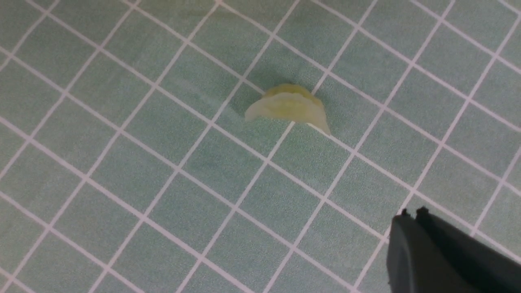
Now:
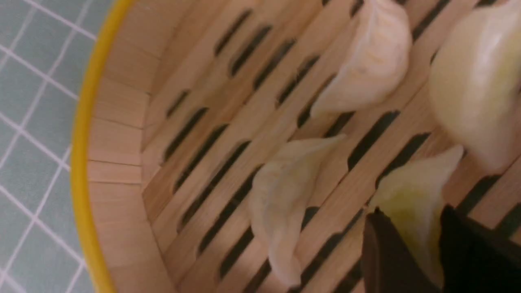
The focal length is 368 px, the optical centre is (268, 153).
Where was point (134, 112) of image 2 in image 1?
out of view
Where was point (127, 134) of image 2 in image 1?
out of view
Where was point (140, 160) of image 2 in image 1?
out of view
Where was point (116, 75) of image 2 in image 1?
out of view
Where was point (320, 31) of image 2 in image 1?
out of view
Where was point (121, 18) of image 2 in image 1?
out of view
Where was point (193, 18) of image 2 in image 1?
out of view
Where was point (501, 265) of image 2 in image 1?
on the gripper
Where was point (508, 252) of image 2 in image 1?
on the gripper
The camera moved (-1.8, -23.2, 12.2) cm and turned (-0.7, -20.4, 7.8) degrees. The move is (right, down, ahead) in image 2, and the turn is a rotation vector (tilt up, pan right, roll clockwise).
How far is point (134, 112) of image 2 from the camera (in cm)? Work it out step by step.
In image 1: out of view, so can't triangulate
Depth by eye ≈ 16.5 cm
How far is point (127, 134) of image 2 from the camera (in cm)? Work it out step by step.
In image 1: out of view, so can't triangulate
Depth by eye ≈ 16.1 cm
